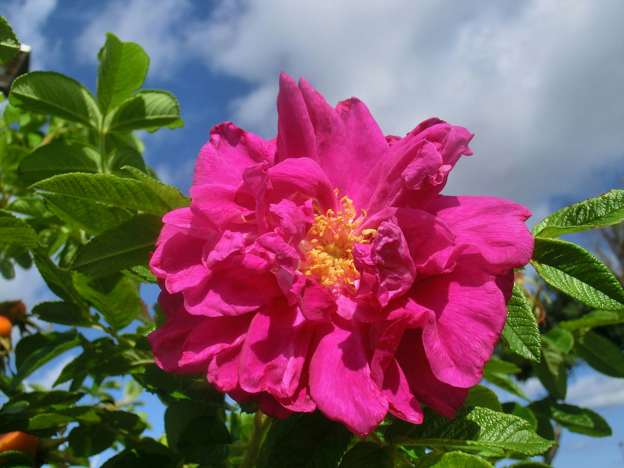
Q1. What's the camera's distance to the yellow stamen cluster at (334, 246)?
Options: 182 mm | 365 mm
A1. 182 mm

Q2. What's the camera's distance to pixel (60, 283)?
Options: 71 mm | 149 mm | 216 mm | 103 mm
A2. 216 mm

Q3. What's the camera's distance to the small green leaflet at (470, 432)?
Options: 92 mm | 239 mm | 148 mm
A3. 148 mm

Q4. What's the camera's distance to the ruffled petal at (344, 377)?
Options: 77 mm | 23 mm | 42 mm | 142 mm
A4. 142 mm

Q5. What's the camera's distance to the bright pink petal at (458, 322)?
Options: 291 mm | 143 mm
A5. 143 mm

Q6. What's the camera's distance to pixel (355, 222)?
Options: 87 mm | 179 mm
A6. 179 mm

